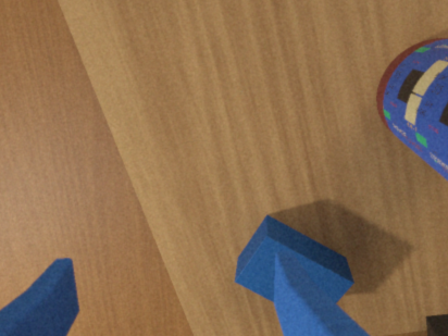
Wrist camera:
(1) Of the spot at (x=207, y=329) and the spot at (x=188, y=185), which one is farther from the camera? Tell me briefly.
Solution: Farther: the spot at (x=207, y=329)
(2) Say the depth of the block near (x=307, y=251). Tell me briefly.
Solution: Roughly 24.0 cm from the viewpoint.
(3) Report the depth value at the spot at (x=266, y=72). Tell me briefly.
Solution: The spot at (x=266, y=72) sits about 22.6 cm away.
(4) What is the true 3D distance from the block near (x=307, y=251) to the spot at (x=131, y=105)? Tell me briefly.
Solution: It comes to 14.6 cm.
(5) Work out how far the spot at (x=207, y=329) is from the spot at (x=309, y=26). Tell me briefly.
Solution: Approximately 23.3 cm.
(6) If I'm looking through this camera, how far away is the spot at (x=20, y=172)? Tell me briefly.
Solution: Looks like 27.1 cm.
